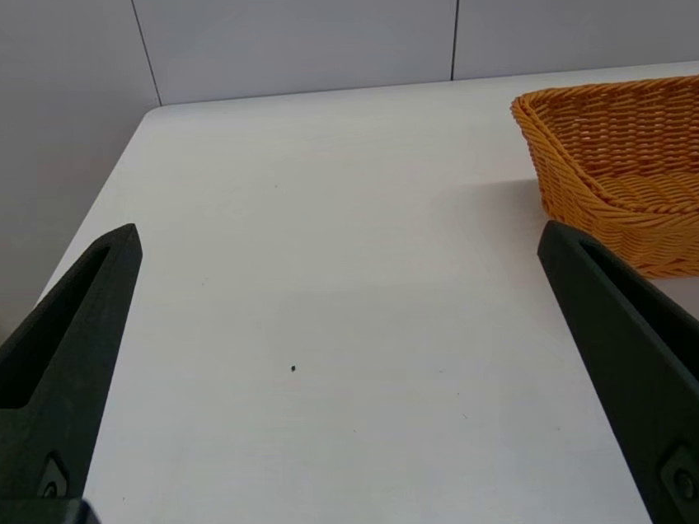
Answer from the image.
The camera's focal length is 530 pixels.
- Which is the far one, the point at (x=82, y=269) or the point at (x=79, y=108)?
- the point at (x=79, y=108)
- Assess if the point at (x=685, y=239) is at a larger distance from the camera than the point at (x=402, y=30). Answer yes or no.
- no
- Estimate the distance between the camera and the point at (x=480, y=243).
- 46.2 centimetres
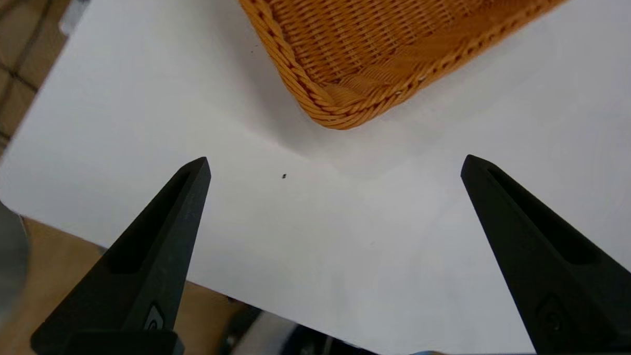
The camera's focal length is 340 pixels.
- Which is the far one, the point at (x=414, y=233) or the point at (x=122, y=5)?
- the point at (x=414, y=233)
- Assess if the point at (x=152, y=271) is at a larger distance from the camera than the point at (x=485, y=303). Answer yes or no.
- no
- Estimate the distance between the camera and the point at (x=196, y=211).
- 10.5 centimetres
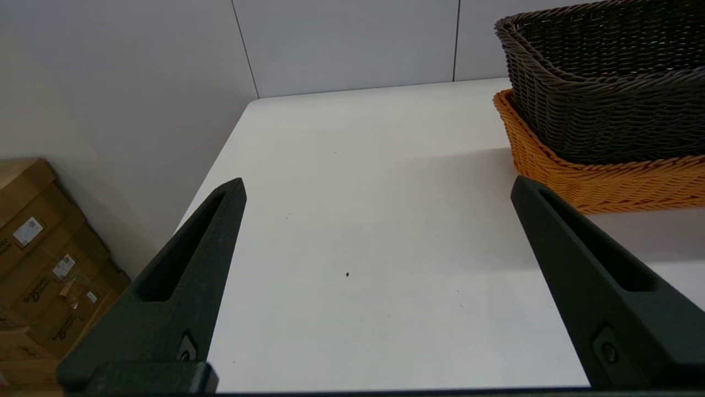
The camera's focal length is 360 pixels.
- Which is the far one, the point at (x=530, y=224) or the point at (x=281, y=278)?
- the point at (x=281, y=278)
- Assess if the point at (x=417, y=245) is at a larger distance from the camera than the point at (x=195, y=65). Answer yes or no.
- no
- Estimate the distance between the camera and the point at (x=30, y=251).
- 80.4 centimetres
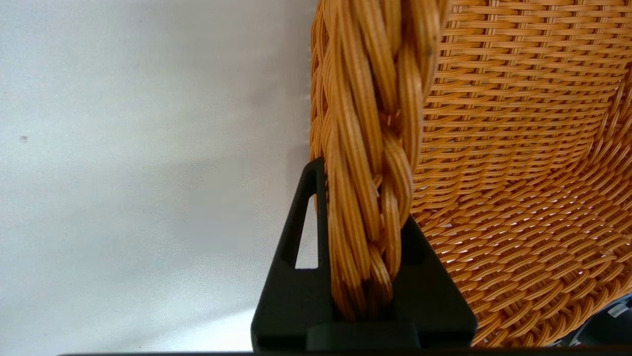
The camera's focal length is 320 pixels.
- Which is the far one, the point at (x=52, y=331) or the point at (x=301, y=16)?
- the point at (x=52, y=331)
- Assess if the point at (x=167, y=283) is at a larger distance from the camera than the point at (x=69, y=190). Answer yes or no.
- yes
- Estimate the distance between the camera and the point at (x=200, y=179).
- 14.4 centimetres
